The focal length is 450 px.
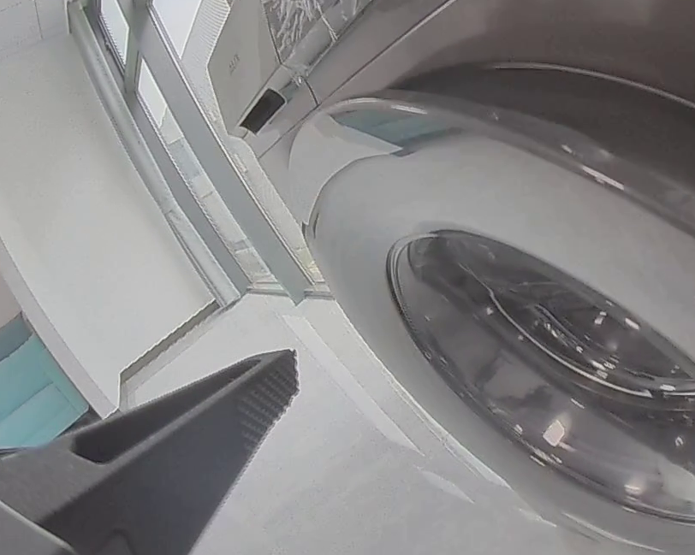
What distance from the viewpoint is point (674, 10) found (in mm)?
99

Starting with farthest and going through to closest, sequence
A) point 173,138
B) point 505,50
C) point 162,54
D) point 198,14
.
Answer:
point 173,138
point 162,54
point 198,14
point 505,50

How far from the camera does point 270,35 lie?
0.30 metres

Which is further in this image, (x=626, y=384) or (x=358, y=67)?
(x=626, y=384)

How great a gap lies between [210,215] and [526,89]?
3.91 metres

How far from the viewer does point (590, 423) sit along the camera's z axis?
1.325 feet

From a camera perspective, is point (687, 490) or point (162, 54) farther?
point (162, 54)

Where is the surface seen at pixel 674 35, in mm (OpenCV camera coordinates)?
(107, -77, 105)

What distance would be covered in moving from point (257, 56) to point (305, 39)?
0.09 metres

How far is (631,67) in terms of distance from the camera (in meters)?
0.13

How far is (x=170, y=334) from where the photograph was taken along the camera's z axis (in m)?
3.94

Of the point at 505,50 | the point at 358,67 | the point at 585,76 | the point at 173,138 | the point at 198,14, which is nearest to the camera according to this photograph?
the point at 585,76

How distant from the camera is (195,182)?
12.032 feet

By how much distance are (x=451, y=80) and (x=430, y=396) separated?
34.8cm

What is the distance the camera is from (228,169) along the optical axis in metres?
2.65

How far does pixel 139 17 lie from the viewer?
239.7 centimetres

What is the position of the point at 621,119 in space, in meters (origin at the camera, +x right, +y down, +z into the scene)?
(0.107, -0.059, 0.145)

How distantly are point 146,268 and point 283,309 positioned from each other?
1562 millimetres

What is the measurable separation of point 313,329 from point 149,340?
2.12 m

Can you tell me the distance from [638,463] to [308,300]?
249.5 cm

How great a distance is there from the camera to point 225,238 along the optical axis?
12.877 feet

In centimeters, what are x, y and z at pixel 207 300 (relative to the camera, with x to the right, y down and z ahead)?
(-122.7, 23.3, 413.9)

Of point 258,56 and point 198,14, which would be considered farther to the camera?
point 198,14
